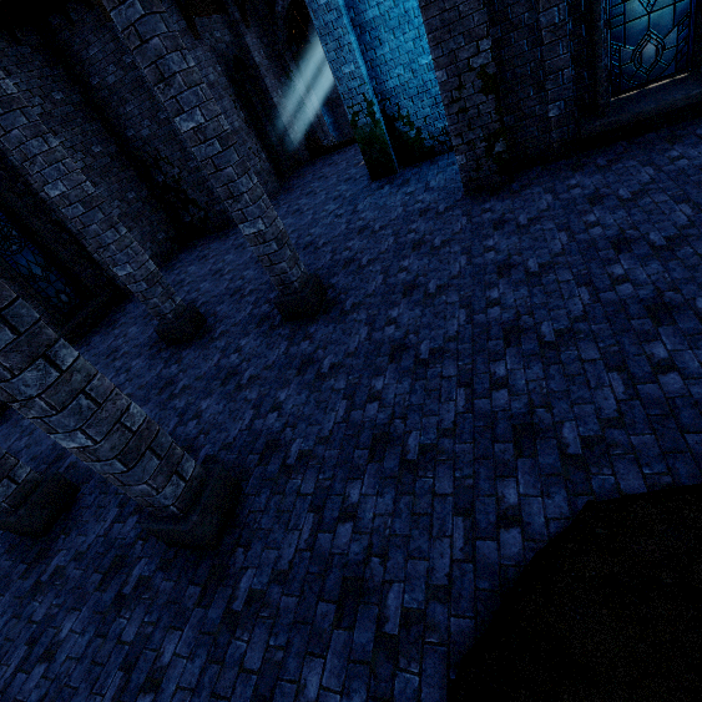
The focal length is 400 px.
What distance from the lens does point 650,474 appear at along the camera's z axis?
10.5ft

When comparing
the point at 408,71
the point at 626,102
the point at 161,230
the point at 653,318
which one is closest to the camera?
the point at 653,318

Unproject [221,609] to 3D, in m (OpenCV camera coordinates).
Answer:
(-1.20, 2.38, 3.81)

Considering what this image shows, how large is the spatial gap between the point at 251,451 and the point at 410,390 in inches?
86.3

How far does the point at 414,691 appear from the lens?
283 centimetres

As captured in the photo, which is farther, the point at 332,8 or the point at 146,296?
the point at 332,8

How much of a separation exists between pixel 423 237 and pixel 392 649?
6.59m

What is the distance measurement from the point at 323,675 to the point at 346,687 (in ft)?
0.66

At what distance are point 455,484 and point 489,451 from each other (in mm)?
460

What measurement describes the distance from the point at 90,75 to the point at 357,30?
830 centimetres

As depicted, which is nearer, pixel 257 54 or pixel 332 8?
pixel 332 8

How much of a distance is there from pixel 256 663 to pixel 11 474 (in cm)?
432

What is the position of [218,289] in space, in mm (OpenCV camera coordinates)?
(-3353, -1568, 10061)

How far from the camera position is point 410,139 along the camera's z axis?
11.0 metres

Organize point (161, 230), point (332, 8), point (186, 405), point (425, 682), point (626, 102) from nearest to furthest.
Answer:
point (425, 682) → point (186, 405) → point (626, 102) → point (332, 8) → point (161, 230)

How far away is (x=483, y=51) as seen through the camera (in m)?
6.64

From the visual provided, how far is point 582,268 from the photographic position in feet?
17.3

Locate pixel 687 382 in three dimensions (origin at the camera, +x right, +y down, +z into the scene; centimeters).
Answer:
(305, 27, 362)

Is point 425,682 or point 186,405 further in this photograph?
point 186,405

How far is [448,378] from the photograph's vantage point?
15.7 ft

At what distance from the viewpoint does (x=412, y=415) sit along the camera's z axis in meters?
4.60

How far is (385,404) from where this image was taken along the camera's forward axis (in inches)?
192

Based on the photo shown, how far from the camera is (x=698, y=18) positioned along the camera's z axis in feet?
20.9
